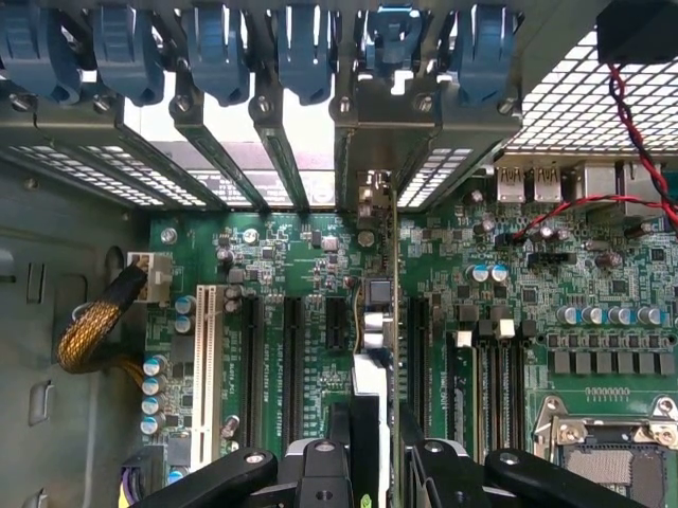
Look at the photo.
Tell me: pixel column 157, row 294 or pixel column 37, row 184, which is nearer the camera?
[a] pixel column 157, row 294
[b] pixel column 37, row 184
b

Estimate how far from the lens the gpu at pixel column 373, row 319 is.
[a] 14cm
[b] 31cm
a

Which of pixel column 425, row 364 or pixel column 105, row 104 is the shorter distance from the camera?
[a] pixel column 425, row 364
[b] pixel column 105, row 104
b

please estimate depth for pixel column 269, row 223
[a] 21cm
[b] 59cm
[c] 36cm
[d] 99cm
a

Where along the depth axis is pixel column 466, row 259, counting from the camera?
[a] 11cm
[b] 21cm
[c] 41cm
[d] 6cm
b

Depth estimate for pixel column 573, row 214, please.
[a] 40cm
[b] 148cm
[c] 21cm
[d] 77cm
c

